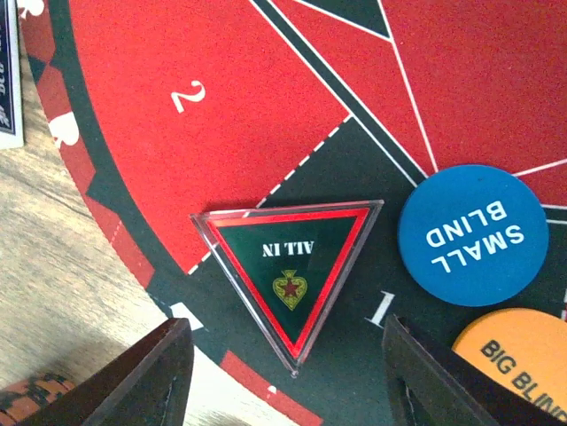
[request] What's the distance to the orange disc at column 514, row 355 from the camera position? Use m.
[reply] 0.115 metres
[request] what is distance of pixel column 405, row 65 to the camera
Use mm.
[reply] 126 millimetres
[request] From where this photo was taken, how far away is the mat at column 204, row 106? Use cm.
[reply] 13.7 centimetres
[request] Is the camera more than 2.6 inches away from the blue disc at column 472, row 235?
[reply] yes
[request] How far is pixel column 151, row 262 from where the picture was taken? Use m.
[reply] 0.140 metres
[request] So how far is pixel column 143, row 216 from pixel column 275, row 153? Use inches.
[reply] 2.3 inches
